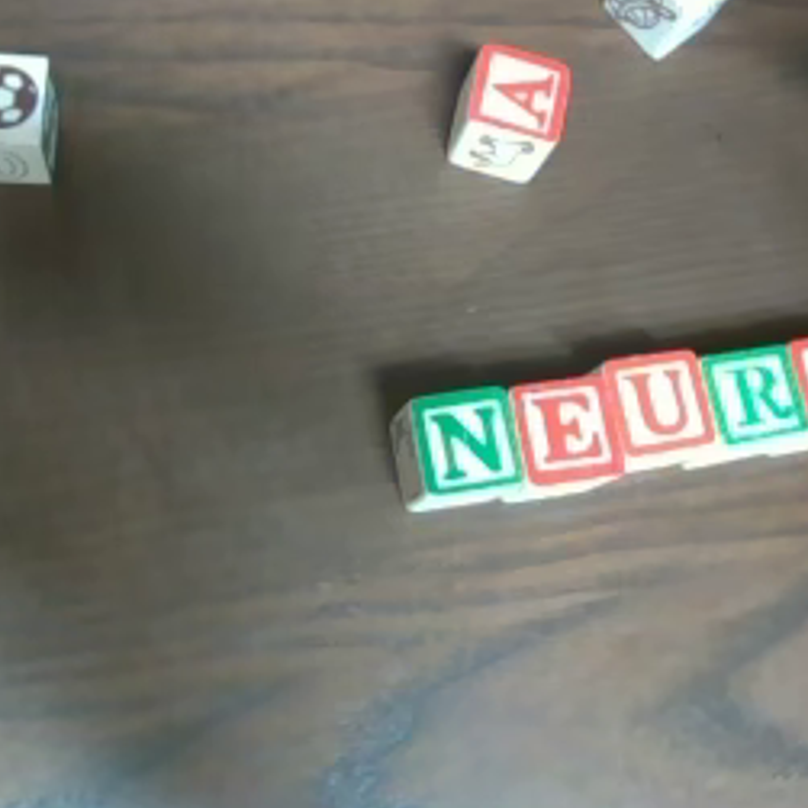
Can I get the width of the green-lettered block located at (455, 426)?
About 33 millimetres across.

